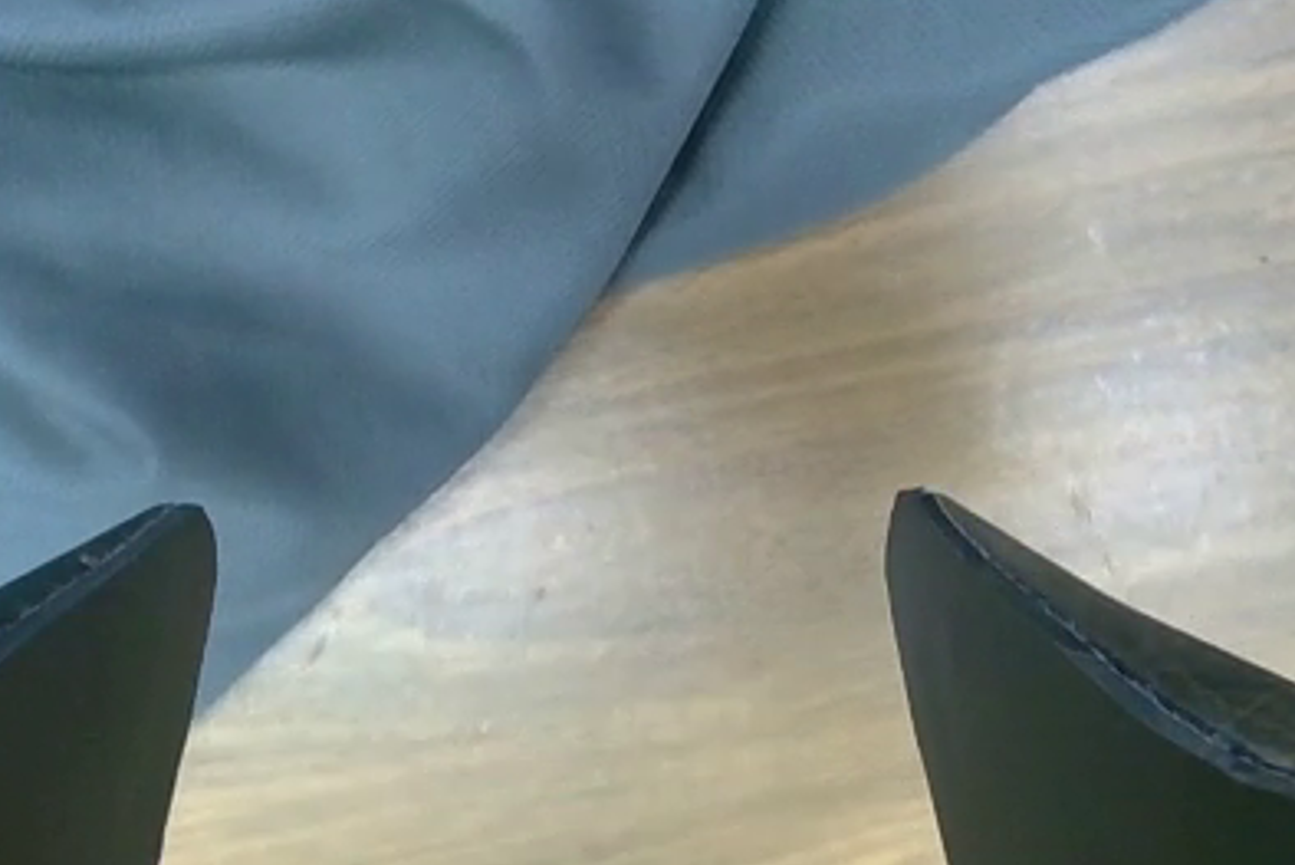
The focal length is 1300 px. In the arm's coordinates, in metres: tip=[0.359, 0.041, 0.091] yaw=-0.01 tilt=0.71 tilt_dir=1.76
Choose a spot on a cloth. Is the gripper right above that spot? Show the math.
Cloth: at (142, 21)
Going straight down, the gripper lands at: (630, 406)
Gap right in the picture ≈ -0.076 m
Gap up in the picture ≈ 0.063 m
Picture right, in the arm's axes = (cos(yaw), sin(yaw)) = (cos(-0.01), sin(-0.01)) = (1.000, -0.010)
Picture up, in the arm's axes = (-sin(yaw), cos(yaw)) = (0.010, 1.000)
Move = gap right * picture right + gap up * picture up = -0.076 * (1.000, -0.010) + 0.063 * (0.010, 1.000) = (-0.075, 0.064) m
New position = tip + move = (0.359, 0.041) + (-0.075, 0.064) = (0.284, 0.105) m
Distance to move = sqrt((-0.075)^2 + 0.064^2) = 0.099 m
Lined up (within 0.02 m)? 0.099 >= 0.02, so no
